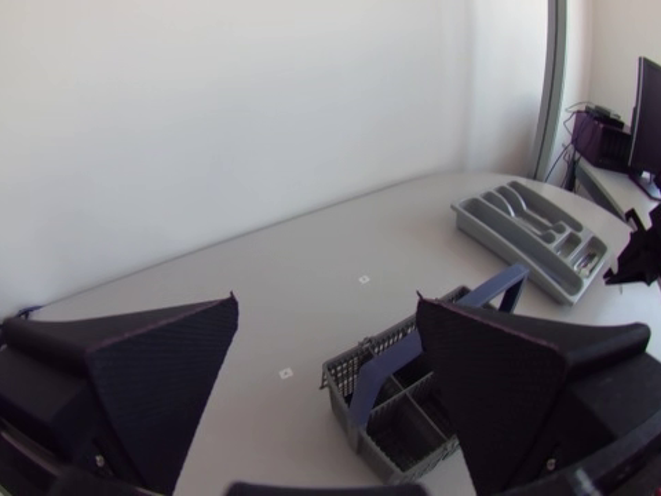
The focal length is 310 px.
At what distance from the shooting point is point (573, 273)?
49.4 centimetres

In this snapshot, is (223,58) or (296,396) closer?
(296,396)

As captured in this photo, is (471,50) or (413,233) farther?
(471,50)

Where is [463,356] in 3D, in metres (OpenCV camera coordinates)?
(0.037, 0.030, 0.078)

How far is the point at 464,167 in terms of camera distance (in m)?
1.029

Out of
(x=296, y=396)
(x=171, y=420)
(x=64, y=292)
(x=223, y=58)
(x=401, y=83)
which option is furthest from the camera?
(x=401, y=83)

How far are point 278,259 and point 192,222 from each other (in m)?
0.215

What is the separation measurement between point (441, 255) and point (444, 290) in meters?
0.100

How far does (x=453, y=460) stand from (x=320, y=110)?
700mm

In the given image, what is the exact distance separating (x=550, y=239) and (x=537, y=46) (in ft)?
3.162

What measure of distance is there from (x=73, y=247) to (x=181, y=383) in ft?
2.261

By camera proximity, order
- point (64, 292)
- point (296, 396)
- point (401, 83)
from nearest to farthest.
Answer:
1. point (296, 396)
2. point (64, 292)
3. point (401, 83)

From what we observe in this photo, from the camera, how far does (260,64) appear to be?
1.746ft

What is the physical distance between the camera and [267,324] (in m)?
0.509

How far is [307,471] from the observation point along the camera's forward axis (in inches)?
12.37

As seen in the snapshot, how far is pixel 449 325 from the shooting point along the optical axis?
0.284 ft

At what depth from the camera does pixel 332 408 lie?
377 millimetres

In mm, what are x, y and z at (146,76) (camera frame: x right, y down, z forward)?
(-337, -306, 434)

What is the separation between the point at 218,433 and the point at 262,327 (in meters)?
0.197

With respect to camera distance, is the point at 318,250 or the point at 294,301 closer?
the point at 294,301

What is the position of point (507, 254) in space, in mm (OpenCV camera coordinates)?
(364, 18, 571)

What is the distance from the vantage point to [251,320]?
0.517m

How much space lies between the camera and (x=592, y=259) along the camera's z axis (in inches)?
21.71
